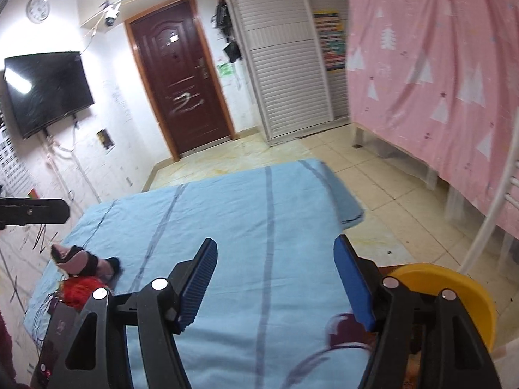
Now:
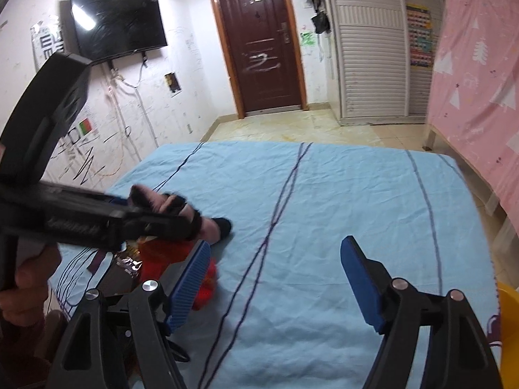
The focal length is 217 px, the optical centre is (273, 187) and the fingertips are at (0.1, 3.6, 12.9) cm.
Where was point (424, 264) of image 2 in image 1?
[253, 271]
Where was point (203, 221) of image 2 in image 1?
[99, 261]
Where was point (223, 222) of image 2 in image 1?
[114, 260]
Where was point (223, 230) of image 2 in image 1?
[115, 267]
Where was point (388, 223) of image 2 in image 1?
[227, 240]
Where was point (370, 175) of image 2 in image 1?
[224, 200]
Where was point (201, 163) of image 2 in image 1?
[112, 218]
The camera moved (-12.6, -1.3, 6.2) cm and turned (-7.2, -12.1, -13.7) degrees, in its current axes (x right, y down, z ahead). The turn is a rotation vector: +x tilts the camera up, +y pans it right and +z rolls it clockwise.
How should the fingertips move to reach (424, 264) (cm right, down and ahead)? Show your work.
Same point in image 1: (253, 271)
Lens distortion: too large to triangulate
Depth ≈ 14.8 cm
Right of the camera ≈ 13.3 cm
Down from the camera ≈ 6.8 cm
From the fingertips = (right, down, depth) − fingertips = (13.3, 6.8, 14.8) − (0.1, 3.6, 12.9) = (13.2, 3.2, 1.9) cm
Would closing now pinch that exact spot? no
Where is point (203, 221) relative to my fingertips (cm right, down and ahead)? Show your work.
Same point in image 1: (99, 261)
Lens distortion: too large to triangulate
Depth ≈ 18.7 cm
Right of the camera ≈ -6.3 cm
Down from the camera ≈ 3.1 cm
From the fingertips = (right, down, depth) − fingertips = (-6.3, 3.1, 18.7) − (0.1, 3.6, 12.9) = (-6.4, -0.5, 5.8) cm
Would closing now pinch that exact spot? no
